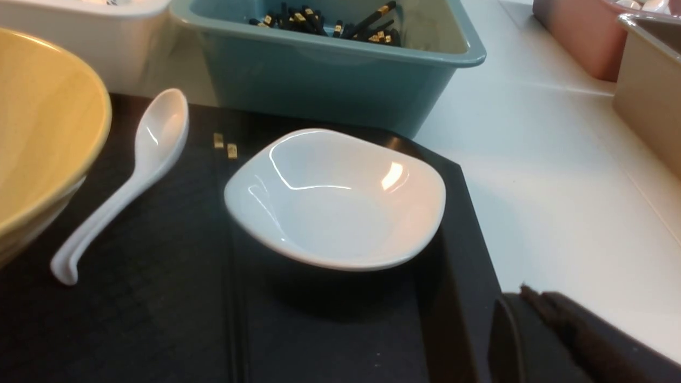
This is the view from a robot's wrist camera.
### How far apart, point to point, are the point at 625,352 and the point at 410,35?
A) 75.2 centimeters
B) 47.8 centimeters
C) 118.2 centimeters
B

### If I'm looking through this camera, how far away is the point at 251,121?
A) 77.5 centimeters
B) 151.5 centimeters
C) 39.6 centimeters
C

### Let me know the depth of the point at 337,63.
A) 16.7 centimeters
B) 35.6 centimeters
B

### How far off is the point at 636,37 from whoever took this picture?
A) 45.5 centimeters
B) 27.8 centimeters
A

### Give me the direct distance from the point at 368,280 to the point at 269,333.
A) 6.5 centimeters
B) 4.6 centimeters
A

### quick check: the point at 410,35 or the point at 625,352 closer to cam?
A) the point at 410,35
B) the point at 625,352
B

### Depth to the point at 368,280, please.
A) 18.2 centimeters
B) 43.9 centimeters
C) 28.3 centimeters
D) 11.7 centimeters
C

